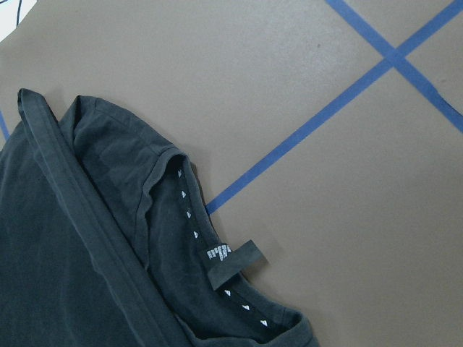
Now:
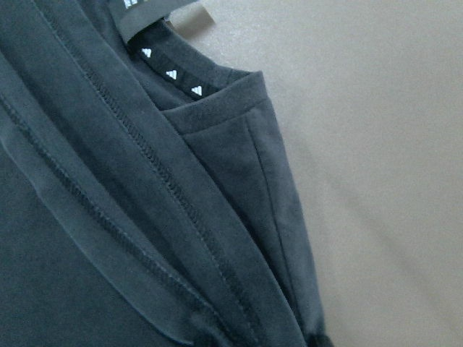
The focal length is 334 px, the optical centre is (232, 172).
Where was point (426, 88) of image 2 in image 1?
out of view
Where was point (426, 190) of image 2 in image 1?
out of view
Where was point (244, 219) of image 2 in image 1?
out of view
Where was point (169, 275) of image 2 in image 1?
out of view
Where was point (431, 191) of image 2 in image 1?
out of view
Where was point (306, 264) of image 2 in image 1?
out of view
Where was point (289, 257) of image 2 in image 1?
out of view
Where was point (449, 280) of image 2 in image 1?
out of view
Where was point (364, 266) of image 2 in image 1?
out of view
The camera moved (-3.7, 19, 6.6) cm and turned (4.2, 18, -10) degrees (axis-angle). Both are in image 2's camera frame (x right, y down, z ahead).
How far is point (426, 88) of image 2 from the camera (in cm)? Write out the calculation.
Match in image 1: out of view, so can't triangulate
Depth by eye ≈ 17.8 cm
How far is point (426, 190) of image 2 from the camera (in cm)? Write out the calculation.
Match in image 1: out of view, so can't triangulate
Depth by eye ≈ 16.5 cm
